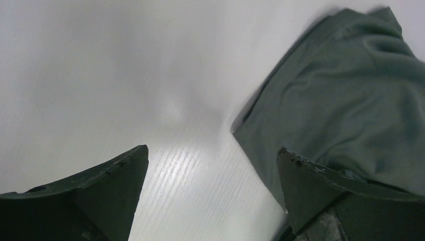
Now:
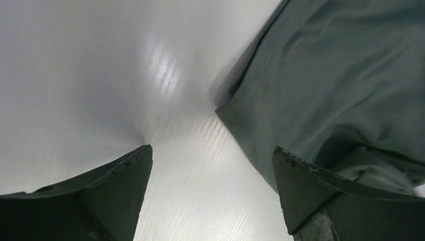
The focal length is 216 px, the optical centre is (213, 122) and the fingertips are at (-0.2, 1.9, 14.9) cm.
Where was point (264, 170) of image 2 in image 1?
[271, 186]
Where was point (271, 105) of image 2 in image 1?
[274, 133]
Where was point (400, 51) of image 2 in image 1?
[375, 100]
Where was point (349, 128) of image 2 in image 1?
[343, 159]
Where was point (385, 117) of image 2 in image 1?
[375, 153]
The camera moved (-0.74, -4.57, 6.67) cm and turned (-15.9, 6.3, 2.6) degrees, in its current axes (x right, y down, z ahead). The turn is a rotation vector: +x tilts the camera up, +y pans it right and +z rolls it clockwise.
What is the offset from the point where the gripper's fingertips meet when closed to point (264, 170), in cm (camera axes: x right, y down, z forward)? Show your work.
In image 1: (271, 186)
Lens distortion: small
With the camera's turn undone = (271, 186) rotated by (15.9, -6.3, -2.6) degrees = (246, 122)
Shift in y = 122 - 170 = -48 px
Pixels from centre = 122 - 122 = 0 px
Depth = (focal length * move down - pixels from centre * move ahead) / shift = (216 * (-4.57) - 0 * 6.67) / (-48) = (-987.12 - 0) / (-48) = -987.12 / (-48) = 20.6 cm
Right of the camera = (x - centre x) * depth / focal length = (264 - 213) * 20.6 / 216 = 4.9 cm
Down from the camera = (y - centre y) * depth / focal length = (170 - 122) * 20.6 / 216 = 4.6 cm
From the fingertips = (right, down, depth) - fingertips = (4.9, 4.6, 20.6) - (-0.2, 1.9, 14.9) = (5.1, 2.7, 5.7) cm
Would closing now pinch that exact spot? no
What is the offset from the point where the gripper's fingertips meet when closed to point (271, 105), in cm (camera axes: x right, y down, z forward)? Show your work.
In image 1: (274, 133)
Lens distortion: small
With the camera's turn undone = (274, 133) rotated by (15.9, -6.3, -2.6) degrees = (249, 70)
Shift in y = 70 - 105 = -35 px
Pixels from centre = 70 - 122 = -52 px
Depth = (focal length * move down - pixels from centre * move ahead) / shift = (216 * (-4.57) - (-52) * 6.67) / (-35) = (-987.12 - (-346.84)) / (-35) = -640.28 / (-35) = 18.3 cm
Right of the camera = (x - centre x) * depth / focal length = (271 - 213) * 18.3 / 216 = 4.9 cm
Down from the camera = (y - centre y) * depth / focal length = (105 - 122) * 18.3 / 216 = -1.4 cm
From the fingertips = (right, down, depth) - fingertips = (4.9, -1.4, 18.3) - (-0.2, 1.9, 14.9) = (5.1, -3.3, 3.4) cm
Would closing now pinch that exact spot? no
